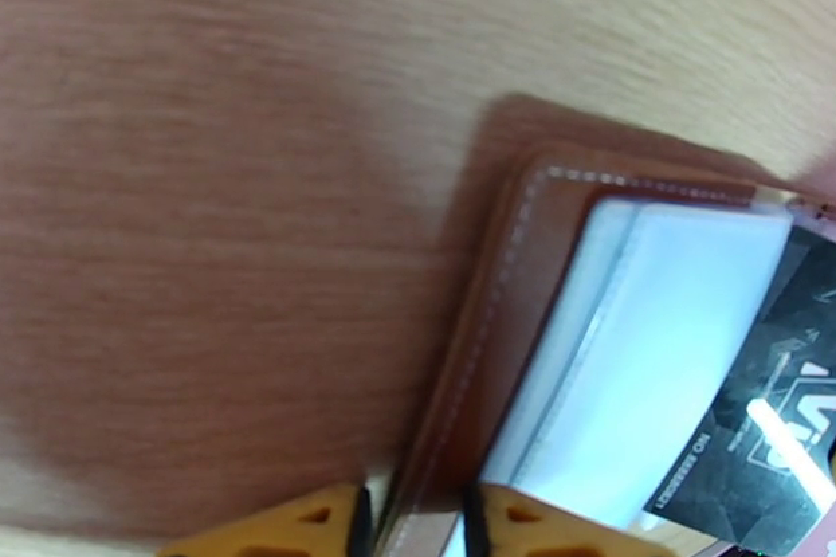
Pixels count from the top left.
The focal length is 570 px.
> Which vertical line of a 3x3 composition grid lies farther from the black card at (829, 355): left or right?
Left.
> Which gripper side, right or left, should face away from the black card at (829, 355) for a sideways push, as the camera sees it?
Left.
